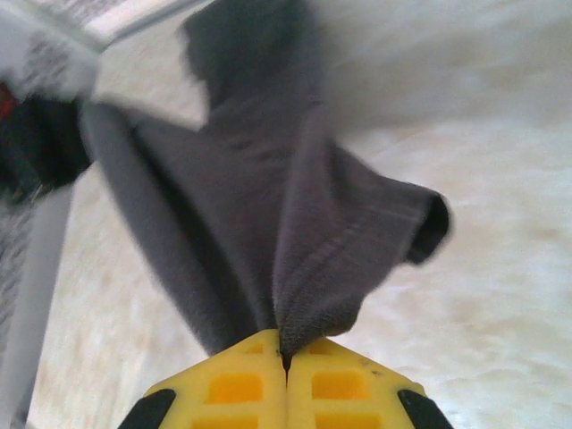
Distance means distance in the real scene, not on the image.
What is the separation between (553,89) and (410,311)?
0.668 feet

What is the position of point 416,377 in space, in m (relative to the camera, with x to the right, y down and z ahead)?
(0.105, 0.128, 0.281)

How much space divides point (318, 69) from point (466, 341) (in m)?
0.303

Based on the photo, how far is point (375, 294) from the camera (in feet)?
1.022

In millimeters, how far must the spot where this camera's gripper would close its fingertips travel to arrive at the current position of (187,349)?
373

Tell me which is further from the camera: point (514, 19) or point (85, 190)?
point (85, 190)

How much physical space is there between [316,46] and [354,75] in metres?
0.066

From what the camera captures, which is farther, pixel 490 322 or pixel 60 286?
pixel 60 286

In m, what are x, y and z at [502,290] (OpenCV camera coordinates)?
(0.161, 0.054, 0.260)

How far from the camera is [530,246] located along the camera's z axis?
0.255 meters

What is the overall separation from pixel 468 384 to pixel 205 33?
0.463 m

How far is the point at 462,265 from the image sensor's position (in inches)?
10.92

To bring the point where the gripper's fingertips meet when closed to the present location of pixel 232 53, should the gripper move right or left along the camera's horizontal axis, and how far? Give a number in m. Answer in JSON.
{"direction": "left", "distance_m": 0.065}

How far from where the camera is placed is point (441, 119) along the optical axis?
0.307 m

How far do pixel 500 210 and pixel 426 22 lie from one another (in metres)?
0.192

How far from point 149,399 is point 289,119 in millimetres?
347

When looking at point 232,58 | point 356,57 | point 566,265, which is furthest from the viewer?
point 232,58

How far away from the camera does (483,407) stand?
0.253 m

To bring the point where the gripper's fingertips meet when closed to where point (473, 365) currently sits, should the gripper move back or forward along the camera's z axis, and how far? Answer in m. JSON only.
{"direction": "forward", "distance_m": 0.168}

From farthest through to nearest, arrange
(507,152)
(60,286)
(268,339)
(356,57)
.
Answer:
(60,286), (356,57), (507,152), (268,339)

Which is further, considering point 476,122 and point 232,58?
point 232,58

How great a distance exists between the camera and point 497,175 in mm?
275

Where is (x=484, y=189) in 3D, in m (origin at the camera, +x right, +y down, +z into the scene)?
(0.158, -0.023, 0.278)

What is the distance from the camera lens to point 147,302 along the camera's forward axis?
48.0 cm

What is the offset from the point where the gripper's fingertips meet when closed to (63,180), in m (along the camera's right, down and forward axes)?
(-0.149, -0.061, 0.139)

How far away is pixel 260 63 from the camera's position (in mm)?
407

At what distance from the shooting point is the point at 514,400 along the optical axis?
244mm
